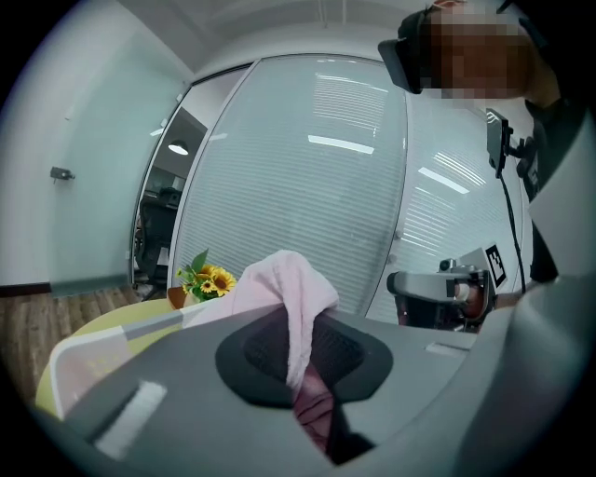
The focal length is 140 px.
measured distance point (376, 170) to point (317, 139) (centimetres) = 32.1
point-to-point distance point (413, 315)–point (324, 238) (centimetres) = 46.5
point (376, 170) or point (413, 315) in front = point (413, 315)
